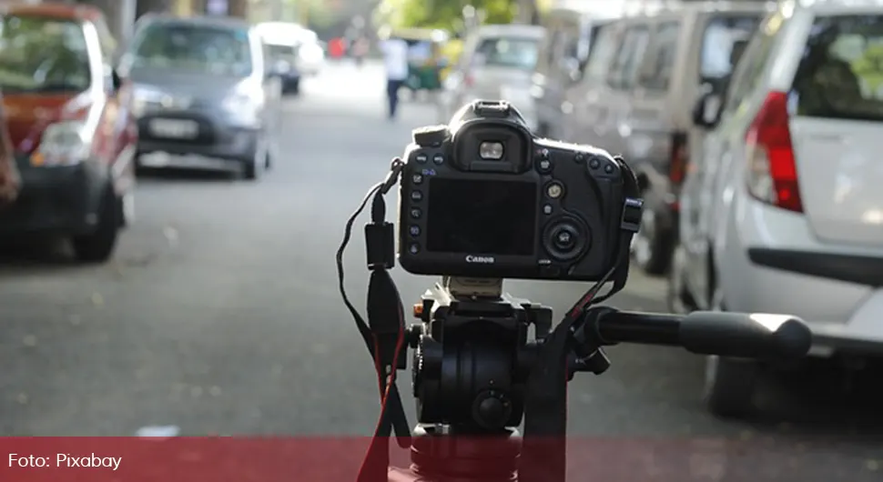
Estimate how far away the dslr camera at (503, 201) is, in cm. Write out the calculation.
Edges: (398, 204), (637, 204)
Actual size ≈ 29.9 cm
Apparent size = 637 - 398 = 239 px
Focal length ≈ 1610 px
Distance from the camera = focal length · actual size / apparent size = 1610 · 29.9 / 239 = 201.4 cm
